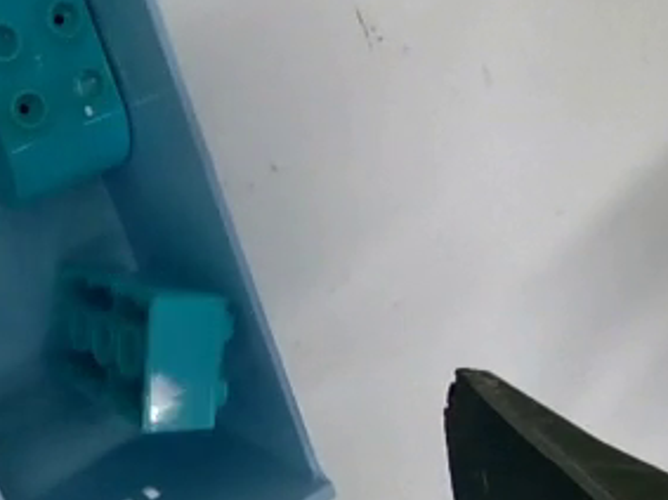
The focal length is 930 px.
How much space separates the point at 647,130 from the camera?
1.288ft

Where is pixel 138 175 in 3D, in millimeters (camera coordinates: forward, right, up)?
(238, -51, 19)

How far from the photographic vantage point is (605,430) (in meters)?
0.399

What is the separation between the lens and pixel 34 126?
8.23 inches

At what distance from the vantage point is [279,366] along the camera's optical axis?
0.728 ft

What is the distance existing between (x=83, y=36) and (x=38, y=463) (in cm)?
12.4

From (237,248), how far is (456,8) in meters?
0.159

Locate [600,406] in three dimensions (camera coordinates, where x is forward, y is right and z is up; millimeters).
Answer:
(396, 109, -65)

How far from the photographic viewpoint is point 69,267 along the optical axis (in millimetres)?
259

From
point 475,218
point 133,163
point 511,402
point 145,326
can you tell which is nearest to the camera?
point 511,402

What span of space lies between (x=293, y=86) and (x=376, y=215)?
2.13 inches

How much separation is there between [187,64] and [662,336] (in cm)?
24.6

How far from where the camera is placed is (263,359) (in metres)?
0.224

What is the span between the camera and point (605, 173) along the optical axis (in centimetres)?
38.1

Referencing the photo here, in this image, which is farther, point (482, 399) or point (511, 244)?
point (511, 244)

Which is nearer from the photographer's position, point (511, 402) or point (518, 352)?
point (511, 402)

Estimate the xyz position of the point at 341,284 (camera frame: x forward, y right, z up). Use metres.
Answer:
(0.316, 0.002, -0.012)

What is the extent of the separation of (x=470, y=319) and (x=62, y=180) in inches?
7.00

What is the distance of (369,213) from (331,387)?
6.1cm

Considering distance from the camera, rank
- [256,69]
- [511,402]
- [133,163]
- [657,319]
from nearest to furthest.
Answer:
[511,402]
[133,163]
[256,69]
[657,319]

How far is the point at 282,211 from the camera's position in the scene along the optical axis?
0.299 m

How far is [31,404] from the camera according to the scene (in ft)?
0.840
